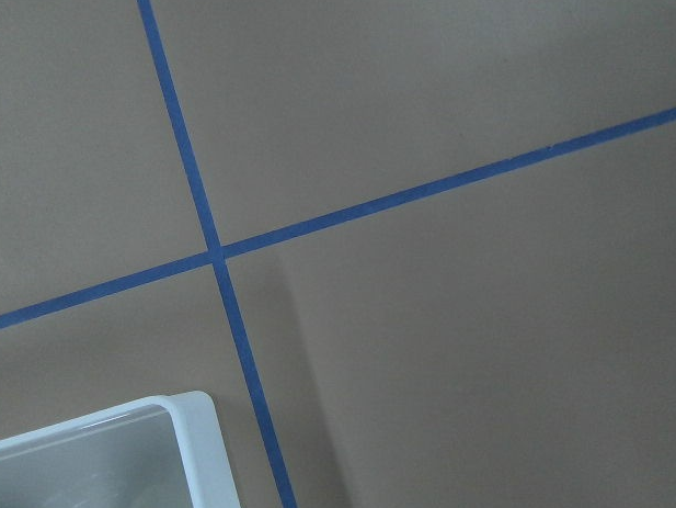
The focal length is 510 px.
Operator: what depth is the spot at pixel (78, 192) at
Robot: 38.8 cm
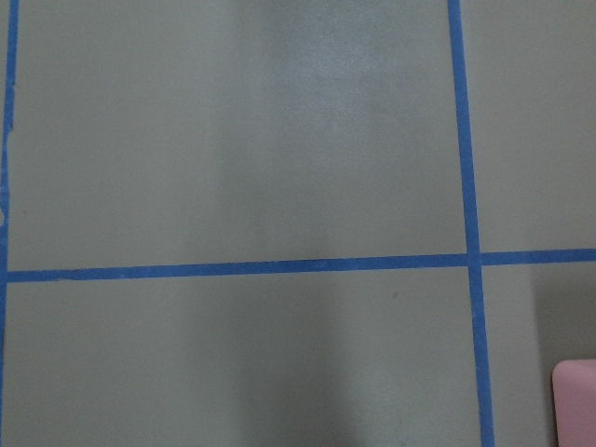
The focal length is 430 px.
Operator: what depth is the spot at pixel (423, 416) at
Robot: 33.0 cm
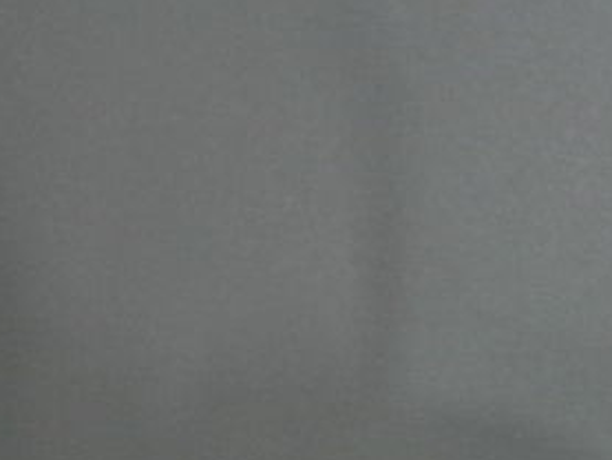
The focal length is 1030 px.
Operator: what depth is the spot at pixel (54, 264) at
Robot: 16.0 cm
